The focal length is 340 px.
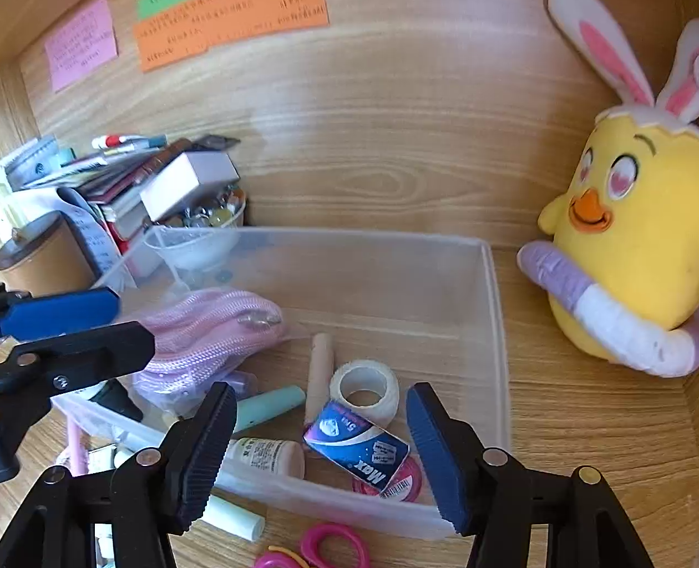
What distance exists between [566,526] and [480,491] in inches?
0.98

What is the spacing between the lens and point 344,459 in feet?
0.477

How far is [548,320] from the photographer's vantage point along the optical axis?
0.241 m

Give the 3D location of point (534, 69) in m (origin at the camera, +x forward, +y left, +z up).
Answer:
(0.206, -0.151, 0.173)

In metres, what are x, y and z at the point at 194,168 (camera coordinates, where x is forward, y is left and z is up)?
(0.264, 0.131, 0.103)

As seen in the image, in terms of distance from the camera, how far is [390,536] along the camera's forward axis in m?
0.137

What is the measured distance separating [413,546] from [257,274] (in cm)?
21.3

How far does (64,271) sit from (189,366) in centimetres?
19.8

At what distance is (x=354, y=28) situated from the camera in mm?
222

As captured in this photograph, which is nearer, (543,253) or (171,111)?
(543,253)

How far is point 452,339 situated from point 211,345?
0.530 feet

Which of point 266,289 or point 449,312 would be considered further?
point 266,289

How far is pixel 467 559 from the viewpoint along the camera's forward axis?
122 mm

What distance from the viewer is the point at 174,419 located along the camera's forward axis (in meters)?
0.167

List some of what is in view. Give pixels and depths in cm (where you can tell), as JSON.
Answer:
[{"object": "mint tube", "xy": [270, 401], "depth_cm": 18.3}, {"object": "blue Max box", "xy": [359, 447], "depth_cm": 14.8}, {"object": "yellow plush chick", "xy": [652, 225]}, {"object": "white tape roll", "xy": [364, 389], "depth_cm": 19.2}, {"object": "clear plastic bin", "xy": [494, 325]}]

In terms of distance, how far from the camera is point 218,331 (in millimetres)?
200

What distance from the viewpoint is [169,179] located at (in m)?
0.268

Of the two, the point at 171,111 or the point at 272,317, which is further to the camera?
the point at 171,111
